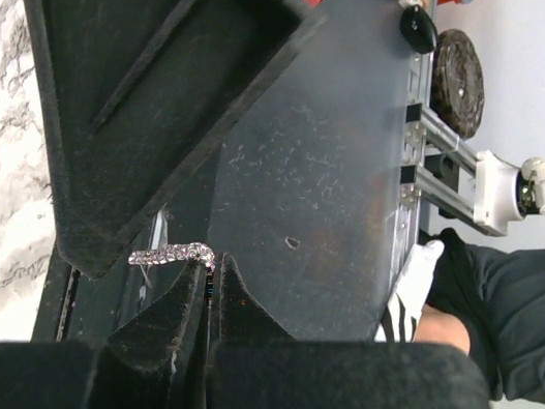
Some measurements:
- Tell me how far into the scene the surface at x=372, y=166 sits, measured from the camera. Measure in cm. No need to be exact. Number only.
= 71
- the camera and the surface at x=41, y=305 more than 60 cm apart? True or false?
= False.
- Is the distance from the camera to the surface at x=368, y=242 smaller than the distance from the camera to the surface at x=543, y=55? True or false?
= True.
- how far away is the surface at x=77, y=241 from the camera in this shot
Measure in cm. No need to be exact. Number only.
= 11
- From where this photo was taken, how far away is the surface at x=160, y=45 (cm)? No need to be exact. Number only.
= 10
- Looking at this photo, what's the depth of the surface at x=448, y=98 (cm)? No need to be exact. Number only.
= 129
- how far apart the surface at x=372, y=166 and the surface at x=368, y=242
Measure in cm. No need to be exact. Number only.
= 12
